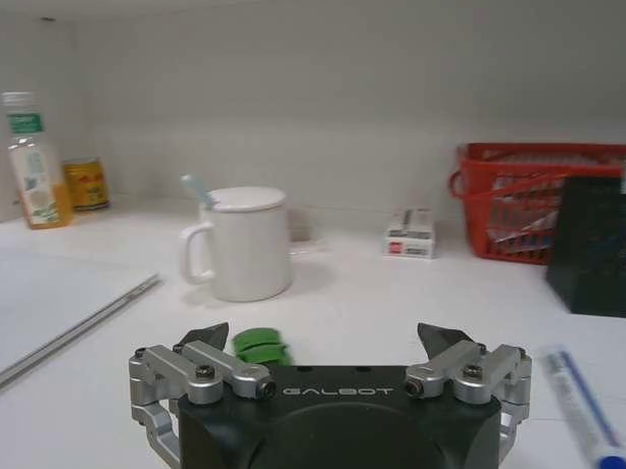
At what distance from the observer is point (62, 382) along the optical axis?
279 millimetres

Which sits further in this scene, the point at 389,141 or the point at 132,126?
the point at 132,126

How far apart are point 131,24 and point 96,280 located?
52.8 centimetres

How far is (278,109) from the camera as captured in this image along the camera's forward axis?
0.67 metres

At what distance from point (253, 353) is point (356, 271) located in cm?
19.9

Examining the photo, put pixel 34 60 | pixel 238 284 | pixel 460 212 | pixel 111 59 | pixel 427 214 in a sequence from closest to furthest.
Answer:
pixel 238 284, pixel 427 214, pixel 460 212, pixel 34 60, pixel 111 59

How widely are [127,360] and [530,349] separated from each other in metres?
0.31

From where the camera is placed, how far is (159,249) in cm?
52.8

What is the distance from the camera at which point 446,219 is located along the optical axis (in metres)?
0.62

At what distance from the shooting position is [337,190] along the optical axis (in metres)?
0.68

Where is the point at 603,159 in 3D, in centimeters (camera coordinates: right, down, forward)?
(38.1, -9.9, 53.1)

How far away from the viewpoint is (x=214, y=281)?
384 mm

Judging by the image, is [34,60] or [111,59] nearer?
[34,60]

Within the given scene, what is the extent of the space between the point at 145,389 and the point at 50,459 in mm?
115

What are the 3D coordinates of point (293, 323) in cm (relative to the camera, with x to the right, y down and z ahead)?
(-1.7, 7.9, 35.0)

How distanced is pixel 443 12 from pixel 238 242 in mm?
434

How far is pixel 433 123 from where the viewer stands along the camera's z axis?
596 mm

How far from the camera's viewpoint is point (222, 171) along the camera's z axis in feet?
2.44

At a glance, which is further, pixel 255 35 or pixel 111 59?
pixel 111 59

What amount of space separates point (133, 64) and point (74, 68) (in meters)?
0.13

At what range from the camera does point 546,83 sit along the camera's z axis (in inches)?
21.06

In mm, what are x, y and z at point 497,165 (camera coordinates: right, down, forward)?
(190, -71, 416)

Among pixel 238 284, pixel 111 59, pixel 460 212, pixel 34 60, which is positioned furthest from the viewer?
pixel 111 59
